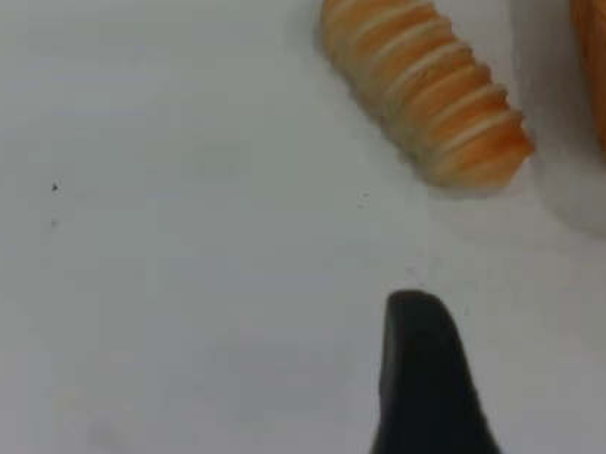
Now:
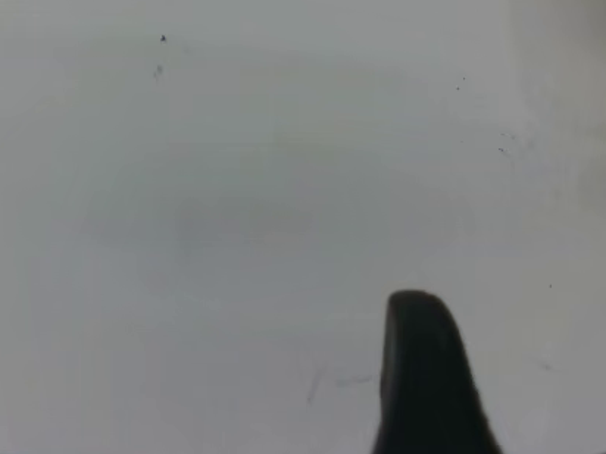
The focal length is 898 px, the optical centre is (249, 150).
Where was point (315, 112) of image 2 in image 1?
[220, 249]
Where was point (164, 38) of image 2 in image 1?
[56, 184]
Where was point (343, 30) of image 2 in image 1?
[242, 153]
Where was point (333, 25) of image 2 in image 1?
[231, 150]
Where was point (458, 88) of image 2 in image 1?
[362, 206]
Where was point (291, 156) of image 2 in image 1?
[200, 301]
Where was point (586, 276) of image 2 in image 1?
[505, 399]
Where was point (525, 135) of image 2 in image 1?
[433, 250]
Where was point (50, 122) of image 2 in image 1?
out of view
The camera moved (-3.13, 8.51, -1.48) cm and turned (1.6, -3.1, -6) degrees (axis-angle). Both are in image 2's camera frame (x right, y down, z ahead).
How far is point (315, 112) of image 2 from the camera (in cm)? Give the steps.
In image 1: (220, 249)
Lens distortion: small
Corrected for the turn = (220, 249) rotated by (-1.6, 3.1, 6) degrees = (257, 273)
Parallax in y = 273 − 112 = 161 px
Pixels from centre = 273 − 150 = 123 px
Depth = (focal length × move down − pixels from centre × move ahead) / parallax = (898 × 8.51 − 123 × (-1.48)) / 161 = (7641.98 − (-182.04)) / 161 = 7824.02 / 161 = 48.6 cm
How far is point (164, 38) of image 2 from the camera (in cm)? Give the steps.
In image 1: (56, 184)
Lens distortion: small
Corrected for the turn = (56, 184) rotated by (-1.6, 3.1, 6) degrees = (102, 191)
Parallax in y = 191 − 38 = 153 px
Pixels from centre = 191 − 150 = 41 px
Depth = (focal length × move down − pixels from centre × move ahead) / parallax = (898 × 8.51 − 41 × (-1.48)) / 153 = (7641.98 − (-60.68)) / 153 = 7702.66 / 153 = 50.3 cm
